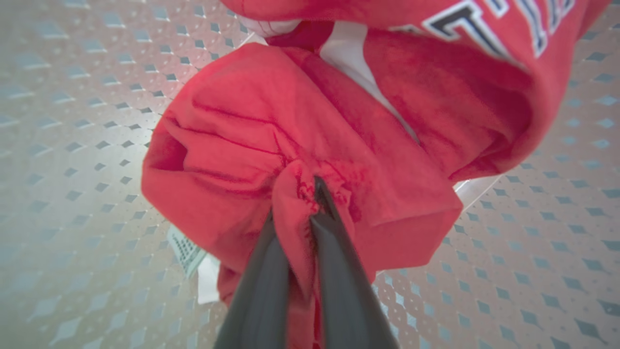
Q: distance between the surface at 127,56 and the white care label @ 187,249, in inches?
That's roughly 4.5 in.
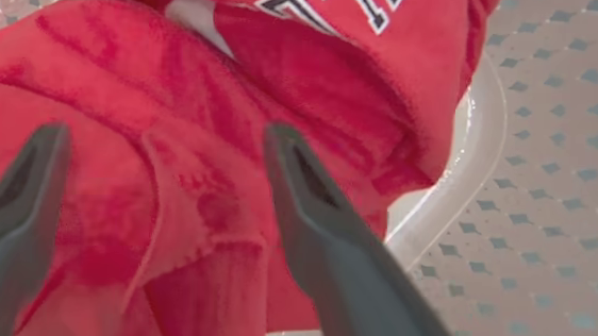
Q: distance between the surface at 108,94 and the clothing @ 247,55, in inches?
That's roughly 1.7 in.
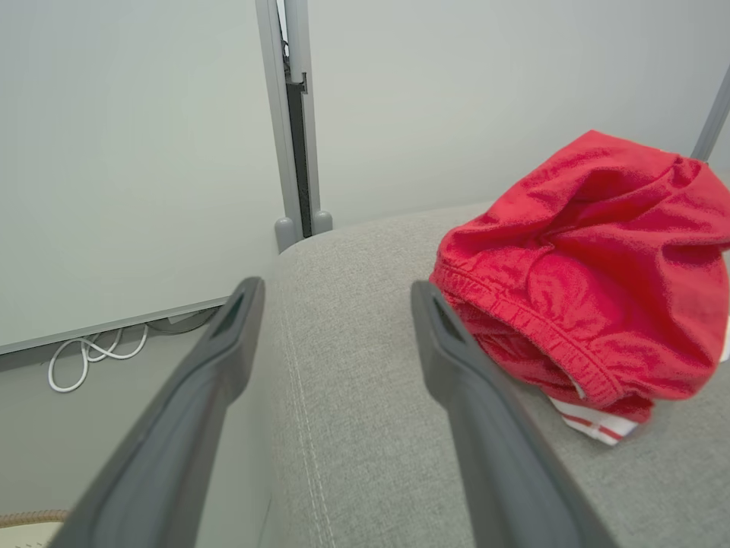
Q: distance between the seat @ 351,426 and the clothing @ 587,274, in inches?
That's roughly 7.0 in.
